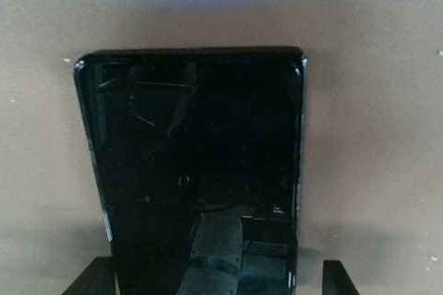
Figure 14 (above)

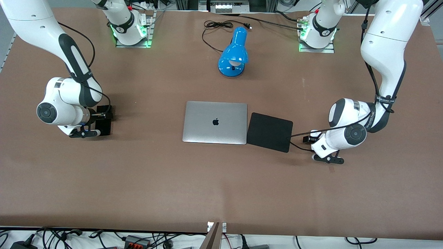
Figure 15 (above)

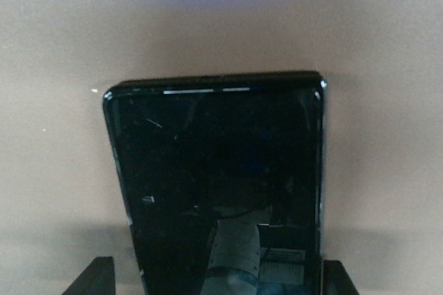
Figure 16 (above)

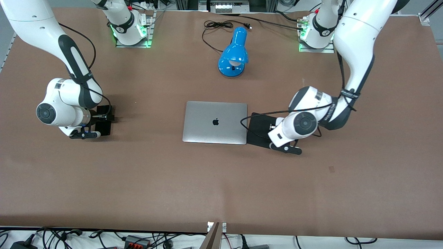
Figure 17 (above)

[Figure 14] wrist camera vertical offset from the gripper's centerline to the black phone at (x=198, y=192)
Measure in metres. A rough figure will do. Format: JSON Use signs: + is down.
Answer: {"down_m": -0.05}
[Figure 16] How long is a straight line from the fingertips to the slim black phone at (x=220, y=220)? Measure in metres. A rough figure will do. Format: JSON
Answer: {"estimate_m": 0.05}
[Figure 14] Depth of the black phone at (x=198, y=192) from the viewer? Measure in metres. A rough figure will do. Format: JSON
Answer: {"estimate_m": 0.12}
